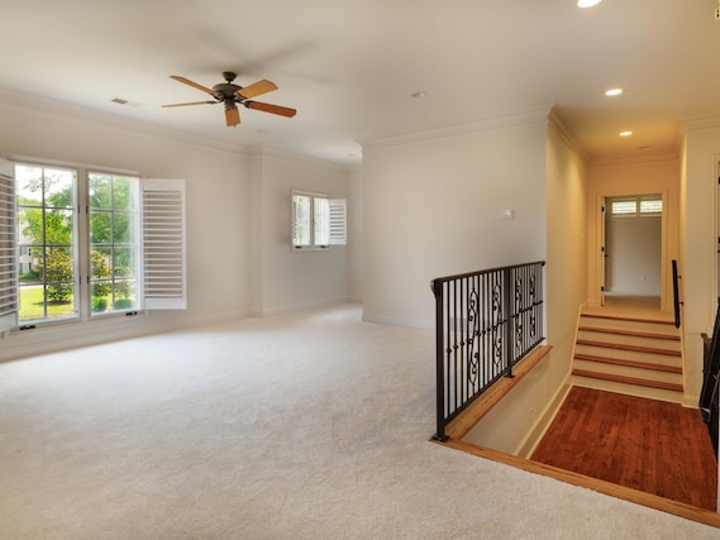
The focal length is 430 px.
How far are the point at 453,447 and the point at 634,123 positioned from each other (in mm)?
4944

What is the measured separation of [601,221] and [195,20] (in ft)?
23.9

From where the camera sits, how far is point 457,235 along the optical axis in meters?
5.50

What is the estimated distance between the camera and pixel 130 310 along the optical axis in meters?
5.29

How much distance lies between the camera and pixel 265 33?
305 cm

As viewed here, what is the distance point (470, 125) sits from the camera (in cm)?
525

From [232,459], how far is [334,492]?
2.07 feet

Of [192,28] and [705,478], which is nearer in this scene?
[192,28]

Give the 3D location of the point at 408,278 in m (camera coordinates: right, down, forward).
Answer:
(0.66, 0.12, 5.89)

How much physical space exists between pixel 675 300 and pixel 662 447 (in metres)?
2.45

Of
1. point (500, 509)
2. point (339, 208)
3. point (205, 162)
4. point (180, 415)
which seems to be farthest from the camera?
point (339, 208)

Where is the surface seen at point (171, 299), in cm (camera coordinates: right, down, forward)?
(-243, 38, 545)

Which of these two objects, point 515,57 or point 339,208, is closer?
point 515,57

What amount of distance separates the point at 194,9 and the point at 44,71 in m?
1.93

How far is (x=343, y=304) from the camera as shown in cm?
818

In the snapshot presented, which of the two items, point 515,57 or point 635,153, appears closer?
point 515,57

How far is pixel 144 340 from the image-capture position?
16.5ft

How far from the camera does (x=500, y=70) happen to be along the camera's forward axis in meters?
3.71

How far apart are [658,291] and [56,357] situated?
9979mm

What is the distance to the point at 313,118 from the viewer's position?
5083mm

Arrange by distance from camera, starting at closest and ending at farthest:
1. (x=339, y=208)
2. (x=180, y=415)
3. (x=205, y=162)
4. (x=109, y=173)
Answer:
1. (x=180, y=415)
2. (x=109, y=173)
3. (x=205, y=162)
4. (x=339, y=208)

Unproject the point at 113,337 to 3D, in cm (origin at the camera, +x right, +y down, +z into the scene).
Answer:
(-297, 81, 507)

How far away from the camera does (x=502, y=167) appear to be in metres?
5.11
